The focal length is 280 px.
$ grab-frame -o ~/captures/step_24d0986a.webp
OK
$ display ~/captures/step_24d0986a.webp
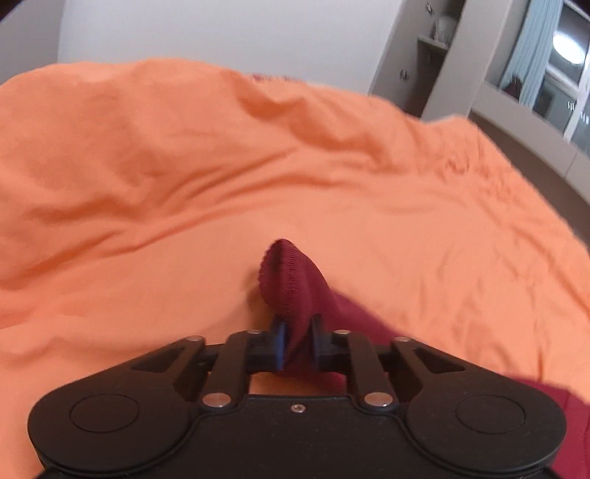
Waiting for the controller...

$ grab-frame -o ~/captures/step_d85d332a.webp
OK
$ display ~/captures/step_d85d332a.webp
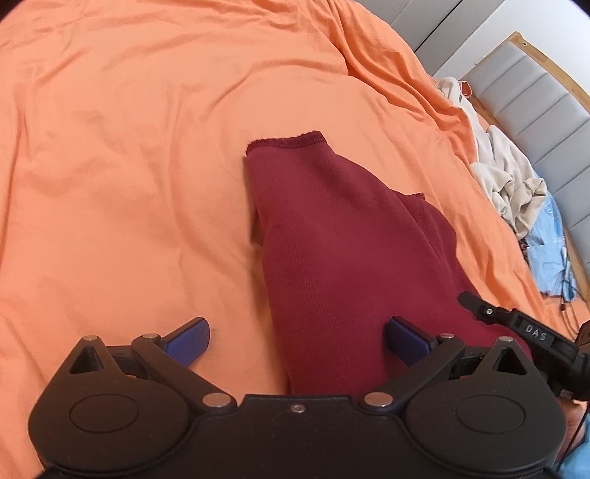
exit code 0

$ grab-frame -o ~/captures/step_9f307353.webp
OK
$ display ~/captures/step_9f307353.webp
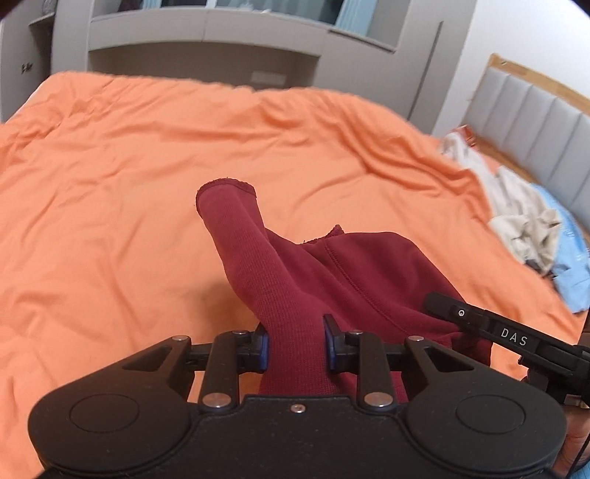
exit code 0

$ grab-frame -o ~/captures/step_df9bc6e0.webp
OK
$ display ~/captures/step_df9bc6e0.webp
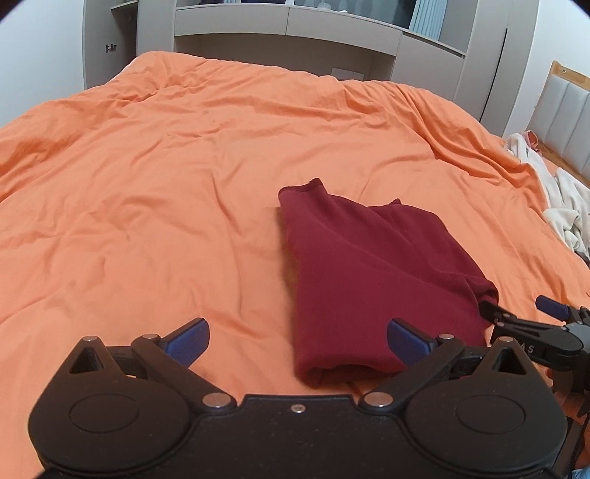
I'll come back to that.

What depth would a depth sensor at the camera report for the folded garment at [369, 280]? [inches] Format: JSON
{"answer_in": 9.4}
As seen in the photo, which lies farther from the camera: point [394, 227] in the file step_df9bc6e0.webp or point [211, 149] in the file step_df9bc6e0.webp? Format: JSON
{"answer": "point [211, 149] in the file step_df9bc6e0.webp"}
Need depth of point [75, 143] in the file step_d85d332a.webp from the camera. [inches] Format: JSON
{"answer_in": 6.3}
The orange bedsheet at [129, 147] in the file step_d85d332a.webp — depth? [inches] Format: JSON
{"answer_in": 7.3}
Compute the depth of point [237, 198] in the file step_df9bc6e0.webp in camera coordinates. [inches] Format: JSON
{"answer_in": 16.3}
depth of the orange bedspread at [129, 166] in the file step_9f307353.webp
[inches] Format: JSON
{"answer_in": 18.9}
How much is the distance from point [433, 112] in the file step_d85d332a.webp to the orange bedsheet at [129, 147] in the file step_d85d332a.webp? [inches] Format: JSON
{"answer_in": 28.7}
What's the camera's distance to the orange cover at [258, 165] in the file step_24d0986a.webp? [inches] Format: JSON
{"answer_in": 12.6}
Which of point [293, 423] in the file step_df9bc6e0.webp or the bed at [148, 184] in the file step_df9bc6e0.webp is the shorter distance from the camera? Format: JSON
{"answer": "point [293, 423] in the file step_df9bc6e0.webp"}
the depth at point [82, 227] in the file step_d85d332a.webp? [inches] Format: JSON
{"answer_in": 5.6}
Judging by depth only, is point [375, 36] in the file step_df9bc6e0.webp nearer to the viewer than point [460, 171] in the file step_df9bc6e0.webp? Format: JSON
{"answer": false}
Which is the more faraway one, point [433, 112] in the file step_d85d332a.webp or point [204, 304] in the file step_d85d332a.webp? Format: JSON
{"answer": "point [433, 112] in the file step_d85d332a.webp"}
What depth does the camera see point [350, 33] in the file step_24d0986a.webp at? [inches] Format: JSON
{"answer_in": 42.8}
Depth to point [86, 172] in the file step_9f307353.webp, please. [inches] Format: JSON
{"answer_in": 17.2}
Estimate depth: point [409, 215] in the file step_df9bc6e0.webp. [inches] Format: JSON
{"answer_in": 14.1}
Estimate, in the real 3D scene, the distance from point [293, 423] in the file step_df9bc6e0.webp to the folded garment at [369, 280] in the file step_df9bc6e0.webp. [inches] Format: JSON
{"answer_in": 7.7}
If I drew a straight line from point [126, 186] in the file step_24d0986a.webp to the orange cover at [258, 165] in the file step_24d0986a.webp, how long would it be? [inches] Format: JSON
{"answer_in": 6.3}
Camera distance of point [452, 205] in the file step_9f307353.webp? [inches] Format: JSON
{"answer_in": 26.4}
